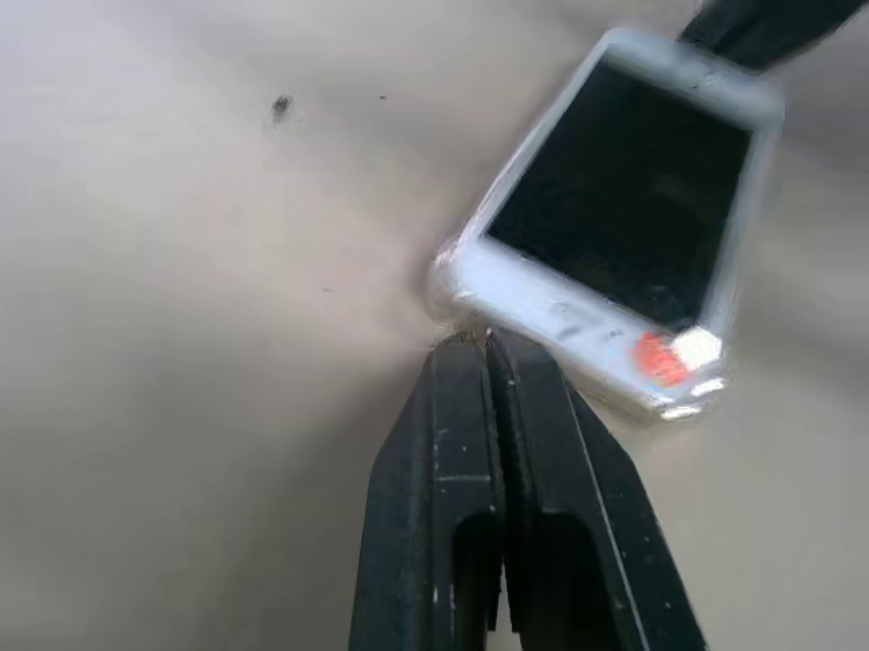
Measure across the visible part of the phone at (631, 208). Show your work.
Real span ≈ 5.6 cm
Opposite edges: (522, 144), (737, 271)
Span in pixels = √((737 - 522)² + (271 - 144)²) = 250 px
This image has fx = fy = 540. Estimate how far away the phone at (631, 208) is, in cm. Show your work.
Distance = focal length · real span / span in pixels = 540 · 5.6 / 250 = 12.1 cm
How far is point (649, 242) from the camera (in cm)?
11.7
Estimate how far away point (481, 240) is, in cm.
10.9
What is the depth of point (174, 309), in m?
0.099
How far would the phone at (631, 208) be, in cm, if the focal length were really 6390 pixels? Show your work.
Distance = focal length · real span / span in pixels = 6390 · 5.6 / 250 = 143.1 cm
